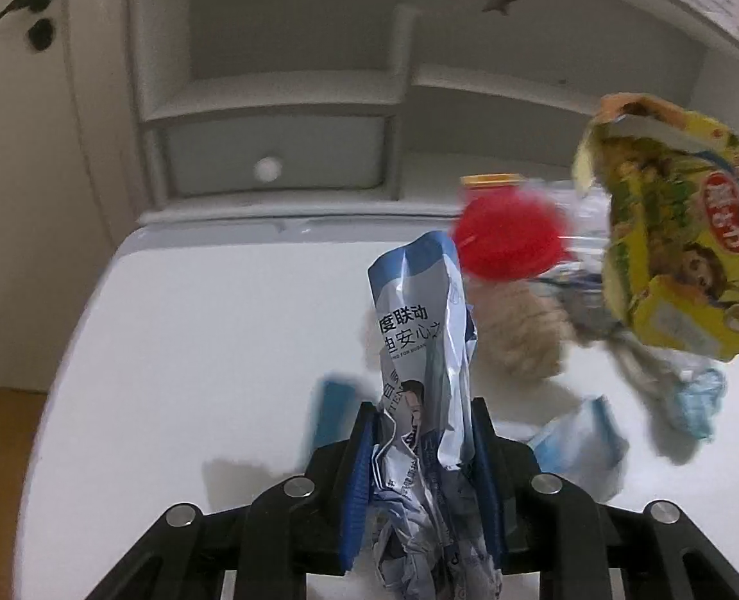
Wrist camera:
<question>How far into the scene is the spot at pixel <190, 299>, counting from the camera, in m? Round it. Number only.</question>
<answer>0.28</answer>
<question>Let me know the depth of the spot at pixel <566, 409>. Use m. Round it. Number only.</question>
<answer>0.22</answer>
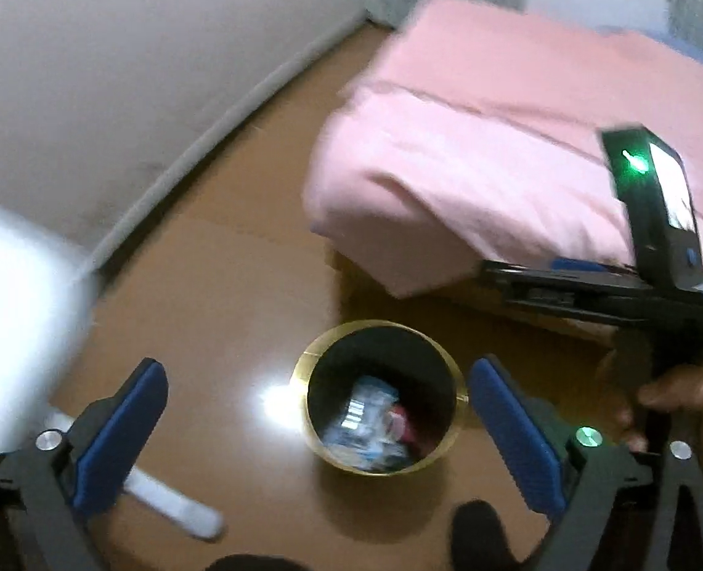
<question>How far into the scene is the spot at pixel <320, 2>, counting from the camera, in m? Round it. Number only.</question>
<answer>1.47</answer>
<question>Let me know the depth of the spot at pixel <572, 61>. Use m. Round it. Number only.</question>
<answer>1.07</answer>
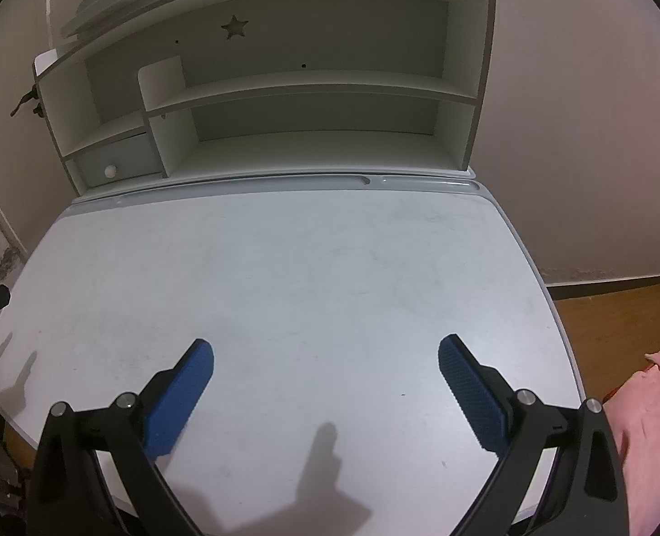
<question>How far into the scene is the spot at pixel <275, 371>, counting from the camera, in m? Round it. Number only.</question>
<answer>0.19</answer>
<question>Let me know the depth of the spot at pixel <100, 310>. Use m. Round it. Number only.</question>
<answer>0.21</answer>
